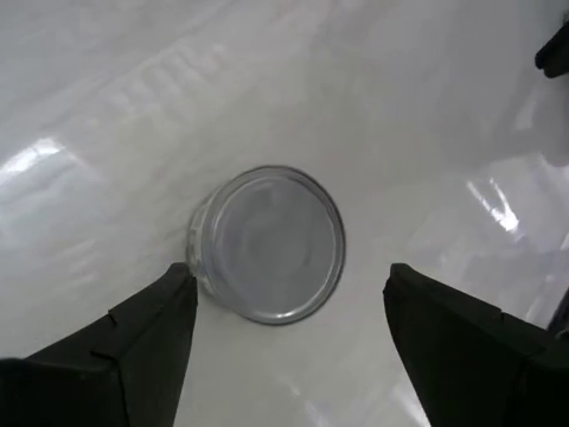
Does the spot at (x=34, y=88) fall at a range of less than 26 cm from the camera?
Yes

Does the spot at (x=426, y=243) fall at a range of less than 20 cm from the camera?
No

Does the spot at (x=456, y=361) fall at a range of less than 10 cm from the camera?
Yes

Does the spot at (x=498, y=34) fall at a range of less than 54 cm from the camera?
Yes

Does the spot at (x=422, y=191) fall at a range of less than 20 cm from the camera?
No

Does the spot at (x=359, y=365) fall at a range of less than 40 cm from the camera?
Yes

